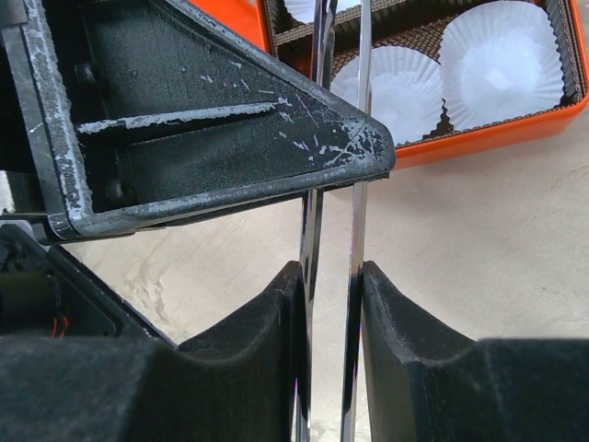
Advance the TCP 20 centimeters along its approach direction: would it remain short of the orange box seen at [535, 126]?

No.

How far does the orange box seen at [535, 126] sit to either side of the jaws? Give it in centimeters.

12.4 centimeters to the right.

